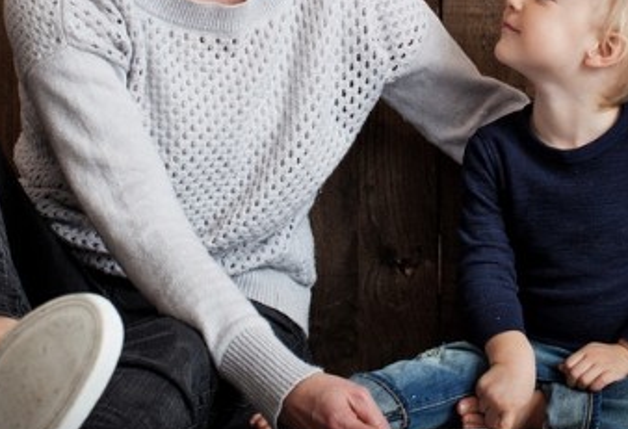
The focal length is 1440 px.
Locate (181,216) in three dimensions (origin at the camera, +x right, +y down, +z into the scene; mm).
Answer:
(-124, 1, 1385)

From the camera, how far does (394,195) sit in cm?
176

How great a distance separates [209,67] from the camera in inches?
60.1

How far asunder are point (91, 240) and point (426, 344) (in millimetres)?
446

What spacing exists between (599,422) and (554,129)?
334 mm

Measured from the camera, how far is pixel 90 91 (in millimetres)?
1441

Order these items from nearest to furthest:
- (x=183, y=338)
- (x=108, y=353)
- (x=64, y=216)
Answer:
(x=108, y=353), (x=183, y=338), (x=64, y=216)

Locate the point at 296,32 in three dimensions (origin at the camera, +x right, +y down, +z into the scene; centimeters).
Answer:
(-2, -20, 157)

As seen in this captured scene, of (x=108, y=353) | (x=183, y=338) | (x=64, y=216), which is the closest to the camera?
(x=108, y=353)

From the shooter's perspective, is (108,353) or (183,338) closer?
(108,353)

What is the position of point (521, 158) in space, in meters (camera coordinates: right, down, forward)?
(0.23, -0.06, 1.61)

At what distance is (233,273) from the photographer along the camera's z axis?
1594 millimetres

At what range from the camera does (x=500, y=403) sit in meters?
1.48

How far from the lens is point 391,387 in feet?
5.02

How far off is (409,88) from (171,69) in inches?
11.9

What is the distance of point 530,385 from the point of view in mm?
1499

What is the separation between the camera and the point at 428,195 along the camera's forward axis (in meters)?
1.75

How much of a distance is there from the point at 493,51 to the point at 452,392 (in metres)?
0.43

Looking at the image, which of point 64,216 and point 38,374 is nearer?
point 38,374

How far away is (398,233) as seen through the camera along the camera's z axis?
69.3 inches

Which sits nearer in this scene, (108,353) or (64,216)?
(108,353)

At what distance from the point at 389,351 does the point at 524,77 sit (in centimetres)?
37

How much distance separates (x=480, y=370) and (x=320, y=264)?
0.29 metres
